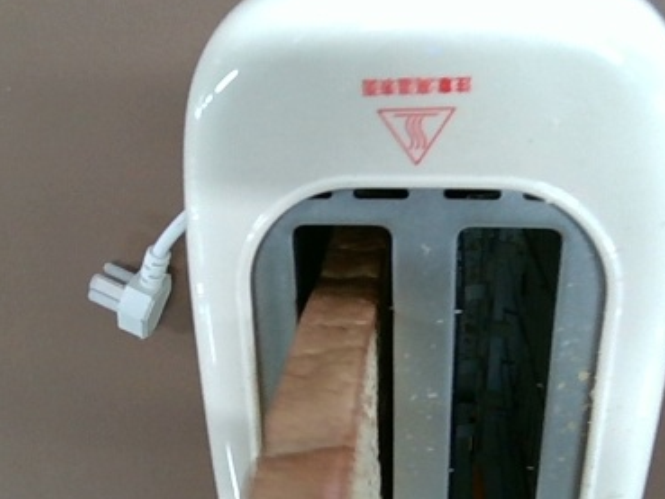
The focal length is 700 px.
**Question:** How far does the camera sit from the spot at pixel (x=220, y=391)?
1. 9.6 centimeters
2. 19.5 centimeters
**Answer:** 2

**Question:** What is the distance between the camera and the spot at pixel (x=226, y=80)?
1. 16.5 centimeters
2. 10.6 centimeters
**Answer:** 1

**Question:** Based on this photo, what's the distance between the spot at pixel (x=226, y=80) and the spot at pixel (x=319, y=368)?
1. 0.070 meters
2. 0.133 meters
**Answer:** 1

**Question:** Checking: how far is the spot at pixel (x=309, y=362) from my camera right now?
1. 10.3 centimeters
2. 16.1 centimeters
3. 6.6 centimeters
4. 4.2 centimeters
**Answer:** 2

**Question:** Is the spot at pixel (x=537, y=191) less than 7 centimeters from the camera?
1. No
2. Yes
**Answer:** 1

